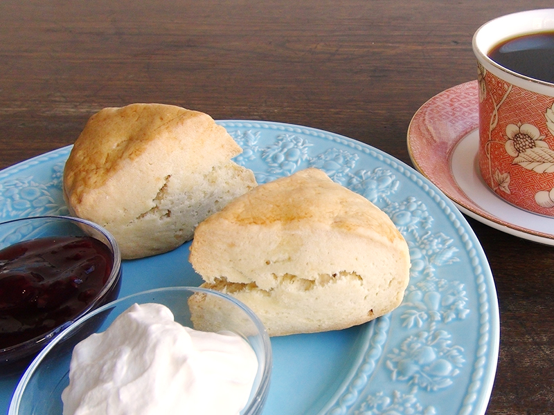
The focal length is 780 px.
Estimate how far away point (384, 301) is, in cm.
31.0
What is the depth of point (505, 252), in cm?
35.6
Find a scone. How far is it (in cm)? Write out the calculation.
Pixel: (303, 256)
Endpoints: (191, 245), (409, 266)
Size in pixels = sqrt((409 - 191)^2 + (266 - 245)^2) = 219 px
Physical size ≈ 8.5 cm
Depth = focal length * physical size / size in pixels = 780 * 8.5 / 219 = 30.3 cm
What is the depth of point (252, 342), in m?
0.295
